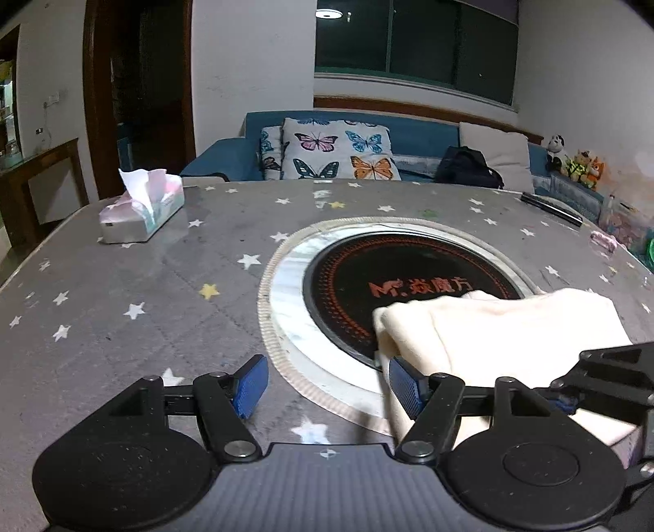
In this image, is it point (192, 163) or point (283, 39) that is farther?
point (283, 39)

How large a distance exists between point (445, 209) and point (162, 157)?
2.33 m

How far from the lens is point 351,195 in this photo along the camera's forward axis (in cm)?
48.6

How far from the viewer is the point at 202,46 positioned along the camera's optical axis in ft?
4.32

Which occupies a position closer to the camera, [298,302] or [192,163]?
[298,302]

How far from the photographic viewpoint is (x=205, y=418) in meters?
0.07

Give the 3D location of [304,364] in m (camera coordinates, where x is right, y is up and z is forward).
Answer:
(-0.018, -0.055, 0.213)

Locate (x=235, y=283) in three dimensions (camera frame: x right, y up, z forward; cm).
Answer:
(-9.0, 0.4, 28.4)

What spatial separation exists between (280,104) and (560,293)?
190.5cm

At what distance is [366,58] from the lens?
2.04m

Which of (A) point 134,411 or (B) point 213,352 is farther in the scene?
(B) point 213,352

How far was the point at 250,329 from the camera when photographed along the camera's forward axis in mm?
236

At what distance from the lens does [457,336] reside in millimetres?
211

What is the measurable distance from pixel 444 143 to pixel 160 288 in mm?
1974

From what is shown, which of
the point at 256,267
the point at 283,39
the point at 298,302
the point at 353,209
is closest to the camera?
the point at 298,302

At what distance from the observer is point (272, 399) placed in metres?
0.18

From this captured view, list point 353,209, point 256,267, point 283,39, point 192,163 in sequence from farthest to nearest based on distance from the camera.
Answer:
point 283,39, point 192,163, point 353,209, point 256,267

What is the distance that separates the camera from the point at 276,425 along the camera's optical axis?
170 millimetres

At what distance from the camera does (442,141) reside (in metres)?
1.73

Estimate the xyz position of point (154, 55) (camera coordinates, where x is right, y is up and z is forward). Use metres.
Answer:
(-1.291, 1.713, 1.456)

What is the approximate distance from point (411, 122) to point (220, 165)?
1208 mm

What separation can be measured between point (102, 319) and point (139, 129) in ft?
8.94

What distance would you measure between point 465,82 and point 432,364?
10.072 feet
